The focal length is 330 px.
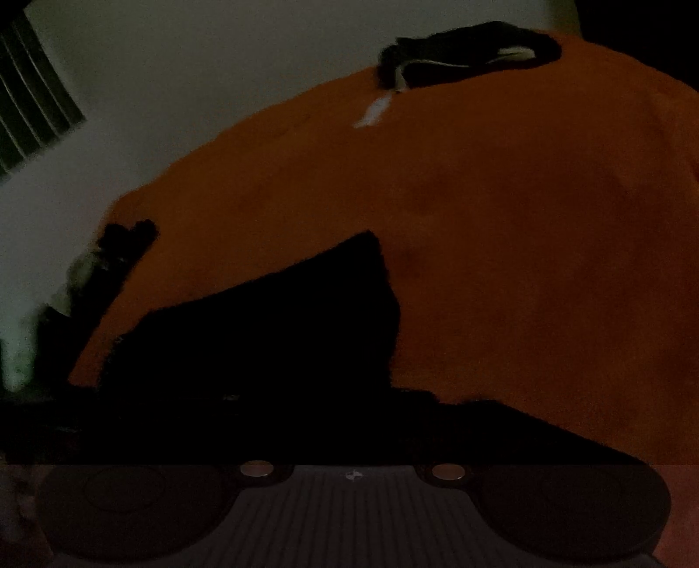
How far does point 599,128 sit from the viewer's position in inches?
8.85

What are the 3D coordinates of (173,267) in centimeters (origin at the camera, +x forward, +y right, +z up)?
(35.5, -21.9, 4.3)

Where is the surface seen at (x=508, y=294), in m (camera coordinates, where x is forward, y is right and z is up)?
(0.178, 0.093, 0.004)

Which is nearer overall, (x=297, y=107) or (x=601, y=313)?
(x=601, y=313)

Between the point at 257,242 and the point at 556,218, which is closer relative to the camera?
the point at 556,218

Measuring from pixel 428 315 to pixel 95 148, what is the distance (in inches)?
51.56

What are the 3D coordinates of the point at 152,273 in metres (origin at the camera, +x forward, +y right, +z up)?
(0.369, -0.262, 0.038)

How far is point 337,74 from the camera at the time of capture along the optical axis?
0.834 metres

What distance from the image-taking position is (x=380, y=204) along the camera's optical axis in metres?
0.276

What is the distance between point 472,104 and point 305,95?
500 millimetres

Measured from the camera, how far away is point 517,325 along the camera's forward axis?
165 mm

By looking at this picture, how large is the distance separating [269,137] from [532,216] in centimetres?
55.5

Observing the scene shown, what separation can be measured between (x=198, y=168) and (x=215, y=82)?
447mm

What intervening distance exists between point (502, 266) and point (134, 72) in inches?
50.27

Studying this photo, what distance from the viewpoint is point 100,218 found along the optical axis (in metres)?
0.821

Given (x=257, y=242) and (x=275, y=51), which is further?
(x=275, y=51)

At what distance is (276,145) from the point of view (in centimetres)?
51.4

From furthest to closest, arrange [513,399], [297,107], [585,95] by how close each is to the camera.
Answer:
[297,107] > [585,95] > [513,399]

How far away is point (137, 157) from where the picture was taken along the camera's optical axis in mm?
958

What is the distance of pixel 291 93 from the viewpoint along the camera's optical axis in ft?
2.856

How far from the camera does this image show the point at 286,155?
446 mm

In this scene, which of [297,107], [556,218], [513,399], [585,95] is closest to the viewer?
[513,399]

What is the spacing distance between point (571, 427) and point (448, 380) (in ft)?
0.231
